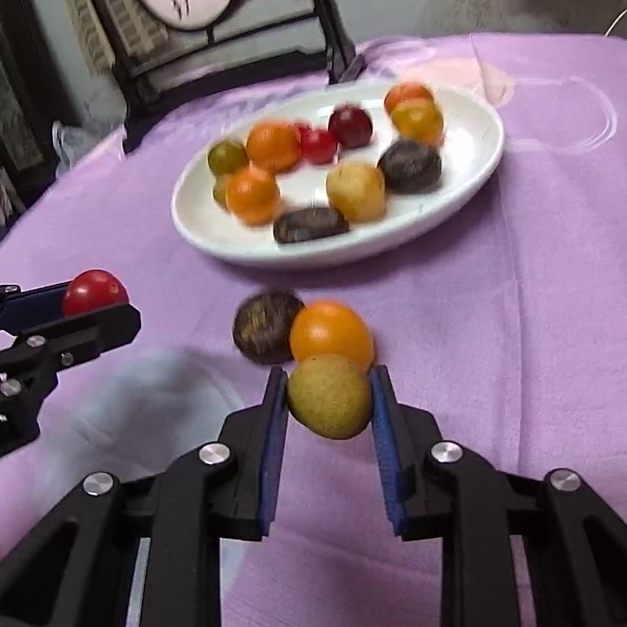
A hand sweeping in sideways from the left side of the frame would come level with which one first, the red tomato at (92,290) or the orange fruit at (327,327)?

The red tomato.

If things can only be pushed leftward in the camera's view, which of the red tomato at (92,290) or the wrinkled dark fruit at (263,321) should be pushed to widen the gap between them?

The red tomato.

